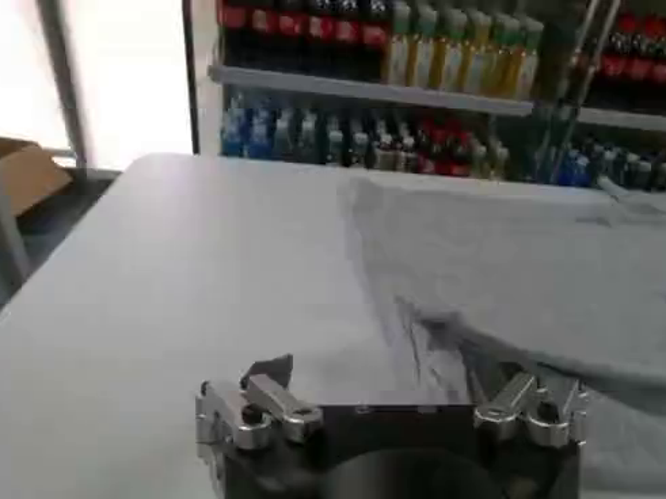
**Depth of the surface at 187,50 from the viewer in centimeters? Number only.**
107.0

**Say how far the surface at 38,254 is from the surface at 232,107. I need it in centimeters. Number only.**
83.2

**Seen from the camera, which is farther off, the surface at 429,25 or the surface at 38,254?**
surface at 38,254

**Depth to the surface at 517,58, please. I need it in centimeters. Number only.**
118.9

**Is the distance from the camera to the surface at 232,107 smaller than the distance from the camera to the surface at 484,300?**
no

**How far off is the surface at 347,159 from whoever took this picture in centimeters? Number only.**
132.3

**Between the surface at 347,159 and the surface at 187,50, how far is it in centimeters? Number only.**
50.1

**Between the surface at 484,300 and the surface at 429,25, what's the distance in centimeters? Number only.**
102.2

